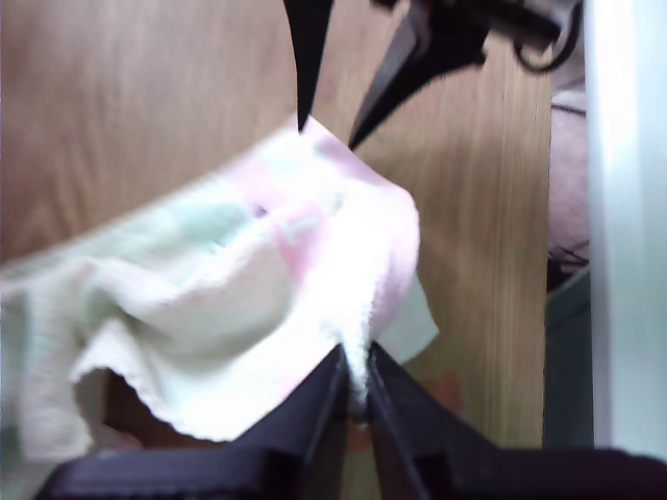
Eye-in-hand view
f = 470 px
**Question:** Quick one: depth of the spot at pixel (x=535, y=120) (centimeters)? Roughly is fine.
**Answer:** About 28 cm from the camera.

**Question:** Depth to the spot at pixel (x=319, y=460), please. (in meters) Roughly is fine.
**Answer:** Its depth is about 0.09 m.

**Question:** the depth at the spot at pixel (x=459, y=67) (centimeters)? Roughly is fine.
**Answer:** Maybe 21 cm.

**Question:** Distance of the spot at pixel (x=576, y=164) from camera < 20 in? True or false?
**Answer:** False.

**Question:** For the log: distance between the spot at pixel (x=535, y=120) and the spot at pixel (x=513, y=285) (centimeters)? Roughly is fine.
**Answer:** It's about 10 cm.

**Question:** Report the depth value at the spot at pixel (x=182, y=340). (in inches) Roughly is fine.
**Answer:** The camera is 9 in from the spot at pixel (x=182, y=340).

